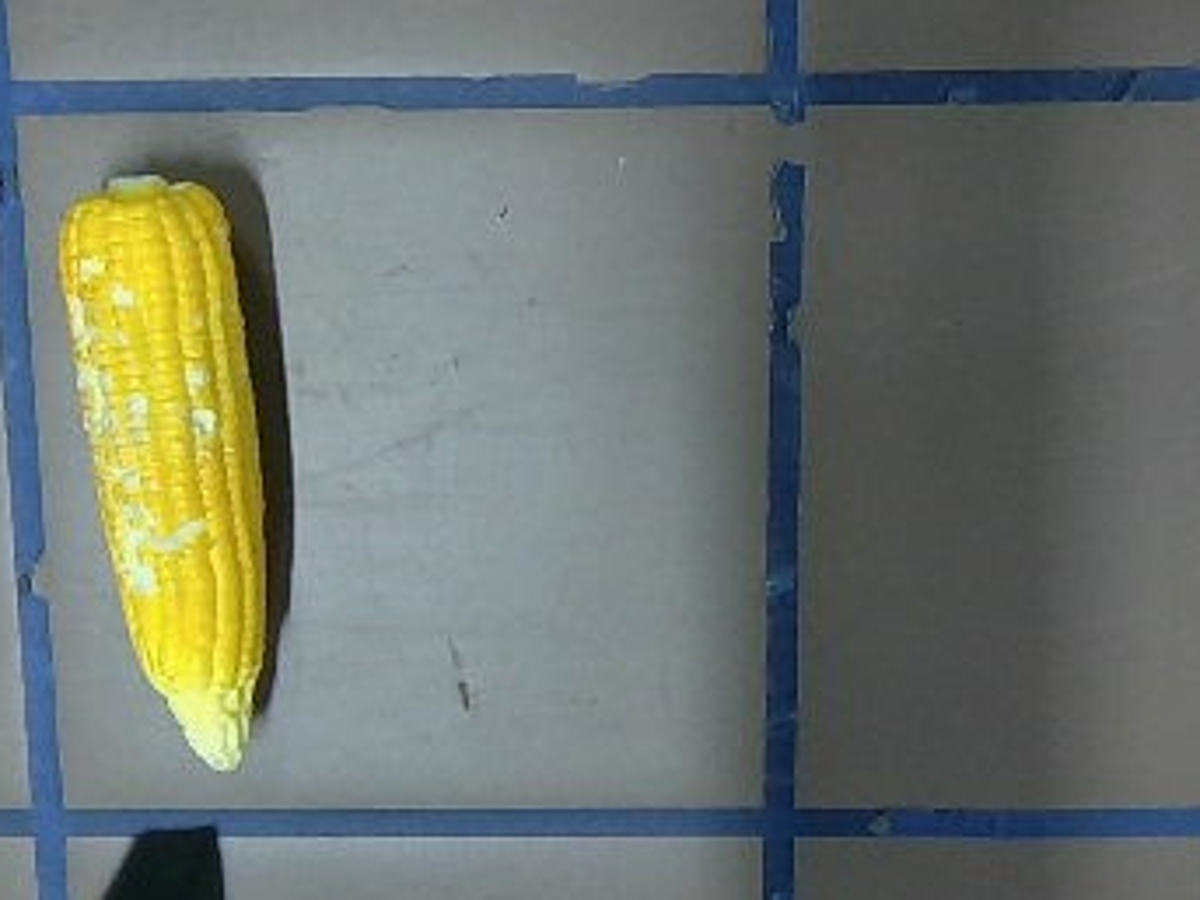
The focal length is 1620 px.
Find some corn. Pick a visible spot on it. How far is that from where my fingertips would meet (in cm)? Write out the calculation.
Where the fingertips would meet: pixel (705, 858), depth: about 16.0 cm
Corn: pixel (155, 313), depth: about 45.6 cm
Forward = object depth - fingertip depth = 45.6 - 16.0 = 29.6 cm
Right of the fingertips: about -13.2 cm
Down from the fingertips: about -4.7 cm
Straight-line distance = sqrt(forward^2 + right^2 + down^2) = sqrt(29.6^2 + (-13.2)^2 + (-4.7)^2) = 32.7 cm
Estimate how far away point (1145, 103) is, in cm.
48.5
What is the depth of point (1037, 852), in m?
0.53
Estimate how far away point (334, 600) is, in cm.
52.0
